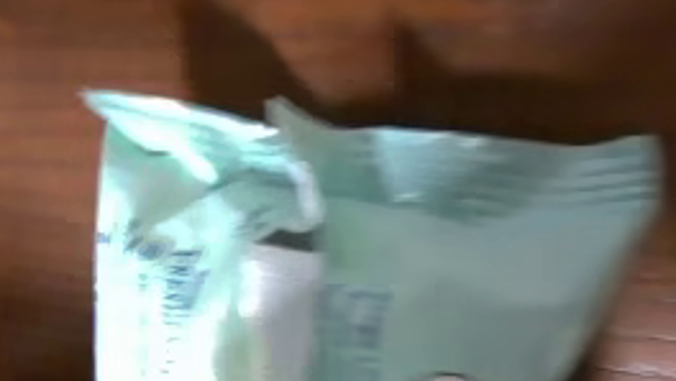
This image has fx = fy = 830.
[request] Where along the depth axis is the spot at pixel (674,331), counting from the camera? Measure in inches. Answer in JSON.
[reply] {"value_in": 4}
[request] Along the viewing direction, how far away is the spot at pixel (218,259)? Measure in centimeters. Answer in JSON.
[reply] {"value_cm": 11}
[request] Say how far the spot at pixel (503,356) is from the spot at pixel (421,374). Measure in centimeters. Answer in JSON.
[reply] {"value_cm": 1}
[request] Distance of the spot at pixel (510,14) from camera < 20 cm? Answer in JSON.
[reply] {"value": true}
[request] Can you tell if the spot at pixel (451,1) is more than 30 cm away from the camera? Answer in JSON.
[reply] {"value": false}
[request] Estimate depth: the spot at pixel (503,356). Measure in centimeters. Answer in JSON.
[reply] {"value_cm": 9}
